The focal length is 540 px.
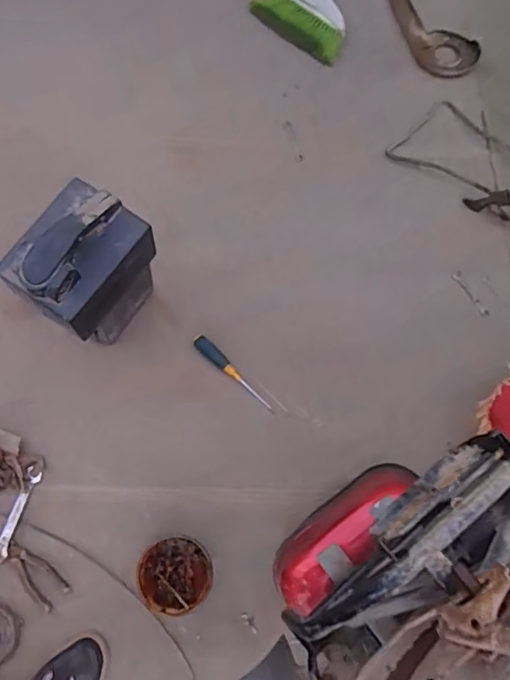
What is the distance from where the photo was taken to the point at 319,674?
77.3 cm

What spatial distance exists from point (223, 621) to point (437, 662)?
516mm

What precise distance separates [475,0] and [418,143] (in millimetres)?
428

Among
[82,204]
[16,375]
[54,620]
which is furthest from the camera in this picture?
[16,375]

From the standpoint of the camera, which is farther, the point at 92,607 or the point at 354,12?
the point at 354,12

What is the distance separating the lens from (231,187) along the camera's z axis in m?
1.203

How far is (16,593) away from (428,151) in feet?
4.177

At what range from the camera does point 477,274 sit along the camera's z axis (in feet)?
3.983

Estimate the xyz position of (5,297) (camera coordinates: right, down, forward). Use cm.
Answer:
(-53.4, -9.1, 112.8)

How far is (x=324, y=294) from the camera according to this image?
47.51 inches

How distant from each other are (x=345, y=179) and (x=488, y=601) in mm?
1000

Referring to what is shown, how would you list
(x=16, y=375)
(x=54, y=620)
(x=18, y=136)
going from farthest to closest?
1. (x=18, y=136)
2. (x=16, y=375)
3. (x=54, y=620)

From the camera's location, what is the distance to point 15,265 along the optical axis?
31.50 inches

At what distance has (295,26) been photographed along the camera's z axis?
128.8 cm

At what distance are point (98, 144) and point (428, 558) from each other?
3.883ft

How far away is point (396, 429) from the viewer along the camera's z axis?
1.128 meters

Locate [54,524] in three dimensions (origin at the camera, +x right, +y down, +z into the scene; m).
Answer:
(-0.383, 0.352, 1.013)

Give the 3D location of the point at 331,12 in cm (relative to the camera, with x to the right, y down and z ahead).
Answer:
(18.2, -79.2, 132.3)

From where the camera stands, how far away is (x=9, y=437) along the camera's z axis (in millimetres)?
1039

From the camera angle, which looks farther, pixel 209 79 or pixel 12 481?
pixel 209 79

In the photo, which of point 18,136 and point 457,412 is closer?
point 457,412

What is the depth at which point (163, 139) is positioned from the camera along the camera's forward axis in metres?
1.361

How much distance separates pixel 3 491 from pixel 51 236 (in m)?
0.520
